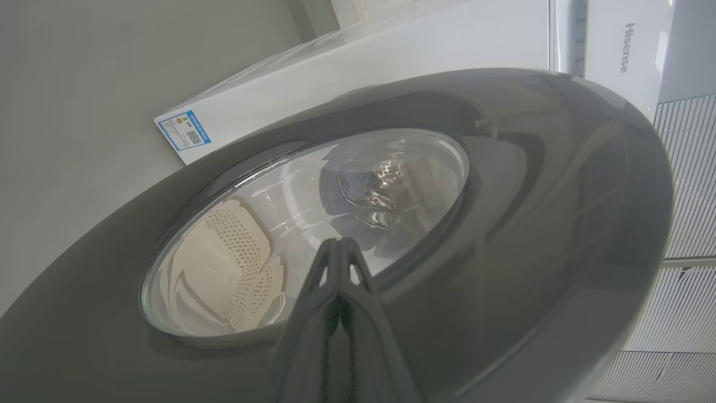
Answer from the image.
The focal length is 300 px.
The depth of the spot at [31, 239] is 0.37 m.
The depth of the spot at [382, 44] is 0.37 m.
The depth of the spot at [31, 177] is 0.38 m.
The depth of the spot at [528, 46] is 0.32 m.
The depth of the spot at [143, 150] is 0.53 m.
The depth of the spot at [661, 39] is 0.29 m.
